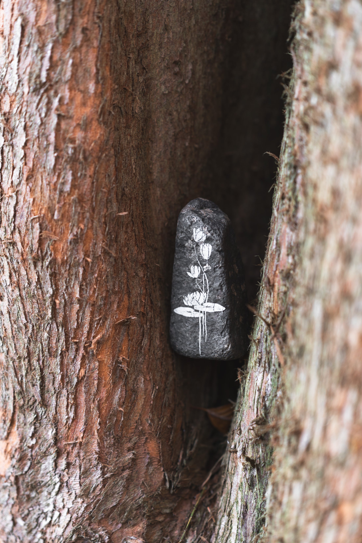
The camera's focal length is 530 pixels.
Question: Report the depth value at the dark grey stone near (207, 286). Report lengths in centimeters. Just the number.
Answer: 42.2

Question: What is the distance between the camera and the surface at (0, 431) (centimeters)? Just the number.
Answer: 44.7

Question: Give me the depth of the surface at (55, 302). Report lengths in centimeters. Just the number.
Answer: 40.7

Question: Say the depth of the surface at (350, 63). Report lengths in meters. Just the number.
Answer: 0.304

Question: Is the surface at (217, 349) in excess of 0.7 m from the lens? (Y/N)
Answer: N

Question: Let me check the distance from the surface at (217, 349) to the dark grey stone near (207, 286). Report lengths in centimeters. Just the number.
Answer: 5.3

